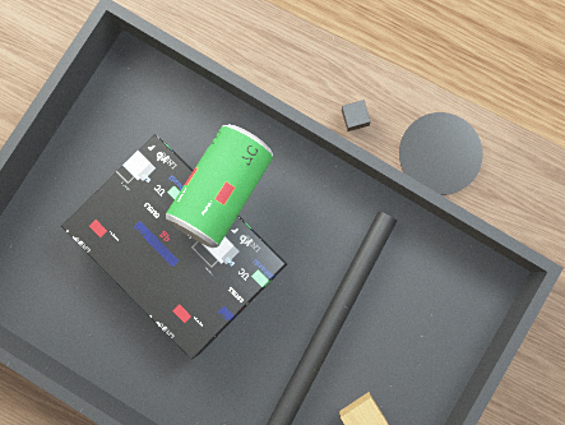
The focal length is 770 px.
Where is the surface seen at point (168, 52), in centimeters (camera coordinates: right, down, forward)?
(-13.5, -19.0, 91.6)

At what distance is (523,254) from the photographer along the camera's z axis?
83.4cm

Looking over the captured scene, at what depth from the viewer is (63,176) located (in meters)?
0.942

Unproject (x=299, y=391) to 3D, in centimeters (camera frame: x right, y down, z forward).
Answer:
(1.9, 20.1, 88.3)

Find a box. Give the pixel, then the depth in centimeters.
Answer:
(168, 257), 86.5 centimeters

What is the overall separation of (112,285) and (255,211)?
0.189 metres

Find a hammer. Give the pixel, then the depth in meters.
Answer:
(306, 370), 0.884 meters

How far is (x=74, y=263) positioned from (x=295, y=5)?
1038 millimetres

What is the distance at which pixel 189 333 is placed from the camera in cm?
85.7

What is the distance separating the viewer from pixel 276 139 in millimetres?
931

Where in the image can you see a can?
[220, 185]

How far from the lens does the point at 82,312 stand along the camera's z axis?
92.8 cm

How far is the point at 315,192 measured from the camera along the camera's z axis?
924 mm

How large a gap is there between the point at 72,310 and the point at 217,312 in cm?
19.0

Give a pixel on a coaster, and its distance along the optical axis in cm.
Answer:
(441, 152), 91.8 cm

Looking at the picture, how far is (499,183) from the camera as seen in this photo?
91.6 cm

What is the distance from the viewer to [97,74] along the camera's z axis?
3.112 ft
